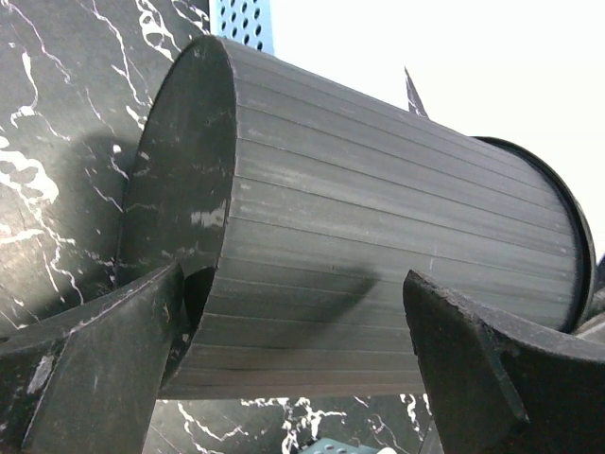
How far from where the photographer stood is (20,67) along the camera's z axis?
0.789 feet

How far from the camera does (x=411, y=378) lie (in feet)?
0.627

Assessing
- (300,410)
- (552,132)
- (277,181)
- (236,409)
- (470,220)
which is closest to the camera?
(277,181)

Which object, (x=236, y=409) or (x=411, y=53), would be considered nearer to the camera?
(x=236, y=409)

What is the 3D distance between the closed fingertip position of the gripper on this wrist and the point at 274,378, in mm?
47

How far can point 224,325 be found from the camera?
0.136m

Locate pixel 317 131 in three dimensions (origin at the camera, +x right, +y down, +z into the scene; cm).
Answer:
(0.9, -3.9, 14.9)

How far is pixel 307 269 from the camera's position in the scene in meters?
0.141

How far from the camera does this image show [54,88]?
252 millimetres

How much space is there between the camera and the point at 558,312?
23.2 centimetres

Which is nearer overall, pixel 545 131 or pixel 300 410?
pixel 300 410

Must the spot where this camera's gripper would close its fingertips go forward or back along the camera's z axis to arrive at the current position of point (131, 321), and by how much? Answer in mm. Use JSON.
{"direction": "back", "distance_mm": 45}

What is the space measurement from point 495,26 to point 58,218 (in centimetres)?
61.4

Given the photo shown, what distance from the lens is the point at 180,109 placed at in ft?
0.595

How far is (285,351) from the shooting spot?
0.151m

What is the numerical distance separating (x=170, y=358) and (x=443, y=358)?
0.325 ft

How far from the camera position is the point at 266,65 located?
153 mm

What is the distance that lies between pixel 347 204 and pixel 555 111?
588 millimetres

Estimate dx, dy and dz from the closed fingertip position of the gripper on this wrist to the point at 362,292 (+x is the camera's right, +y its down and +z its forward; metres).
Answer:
(0.029, 0.007, 0.004)

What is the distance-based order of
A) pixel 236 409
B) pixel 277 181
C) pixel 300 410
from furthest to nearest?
pixel 300 410 → pixel 236 409 → pixel 277 181

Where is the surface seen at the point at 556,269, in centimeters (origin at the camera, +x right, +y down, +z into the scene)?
(16.3, 2.5, 22.8)

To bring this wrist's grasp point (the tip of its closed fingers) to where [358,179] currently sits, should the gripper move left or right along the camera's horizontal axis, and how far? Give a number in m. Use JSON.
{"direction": "right", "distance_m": 0.028}

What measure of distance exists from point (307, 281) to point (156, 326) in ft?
0.183

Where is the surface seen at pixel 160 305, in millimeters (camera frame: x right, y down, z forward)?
(-46, 26, 126)

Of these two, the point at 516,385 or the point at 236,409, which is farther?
the point at 236,409

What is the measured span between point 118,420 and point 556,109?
0.685 m

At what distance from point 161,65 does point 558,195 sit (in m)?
0.321
